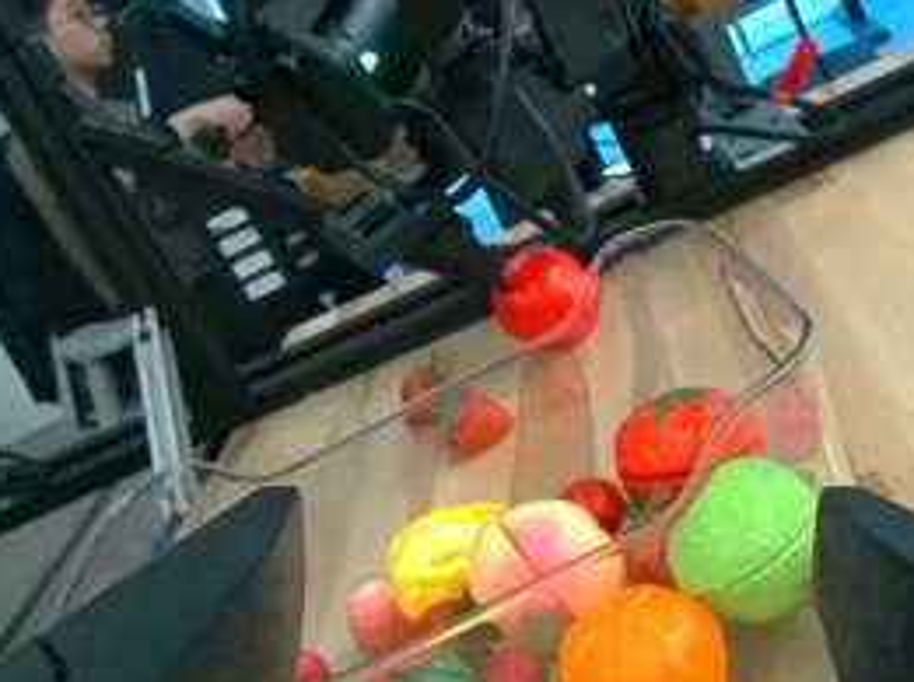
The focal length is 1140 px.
Operator: Is the red tomato located at (551, 292) skinnier than 11 cm? Reply YES or NO.
Robot: YES
Operator: What is the depth of the red tomato located at (551, 292) relative to the yellow pepper, as seen from the camera: closer or farther?
Robot: farther
Operator: Image-space vertical direction needed to move the yellow pepper onto the red tomato located at (551, 292): up or down?
Robot: up
